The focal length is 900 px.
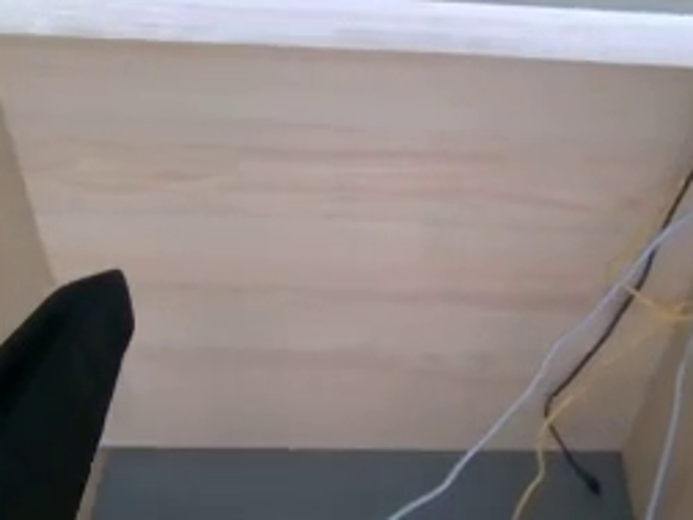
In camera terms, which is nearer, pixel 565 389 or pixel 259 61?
pixel 259 61

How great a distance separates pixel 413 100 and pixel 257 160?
0.17m

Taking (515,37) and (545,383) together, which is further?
(545,383)

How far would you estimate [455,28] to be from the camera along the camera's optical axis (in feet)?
0.91

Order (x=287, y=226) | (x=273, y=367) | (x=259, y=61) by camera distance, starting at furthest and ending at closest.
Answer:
(x=273, y=367) → (x=287, y=226) → (x=259, y=61)

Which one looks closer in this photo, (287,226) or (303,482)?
(287,226)

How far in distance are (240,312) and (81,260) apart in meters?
0.18

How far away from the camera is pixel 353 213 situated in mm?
967

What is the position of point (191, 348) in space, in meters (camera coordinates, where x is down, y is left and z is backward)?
(0.111, 0.188, -1.119)

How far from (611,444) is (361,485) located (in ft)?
1.17

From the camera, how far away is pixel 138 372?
115.0cm

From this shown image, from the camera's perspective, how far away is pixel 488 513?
1179 millimetres

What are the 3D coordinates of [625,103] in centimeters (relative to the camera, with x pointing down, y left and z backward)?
(-14.7, -26.6, -86.8)

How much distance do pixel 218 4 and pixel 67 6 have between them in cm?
4.3

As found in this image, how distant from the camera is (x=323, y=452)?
1.24 m

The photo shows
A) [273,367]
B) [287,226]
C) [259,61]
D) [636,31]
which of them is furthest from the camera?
[273,367]

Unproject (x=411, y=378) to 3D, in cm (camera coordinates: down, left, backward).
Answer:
(15.5, -8.2, -115.6)

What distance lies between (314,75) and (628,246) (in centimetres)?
39.4

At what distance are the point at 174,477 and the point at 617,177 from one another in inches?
27.17

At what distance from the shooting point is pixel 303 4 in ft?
0.90

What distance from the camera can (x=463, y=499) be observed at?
1.19 meters

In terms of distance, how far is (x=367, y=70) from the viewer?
2.814ft

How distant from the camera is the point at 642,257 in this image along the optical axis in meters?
1.00
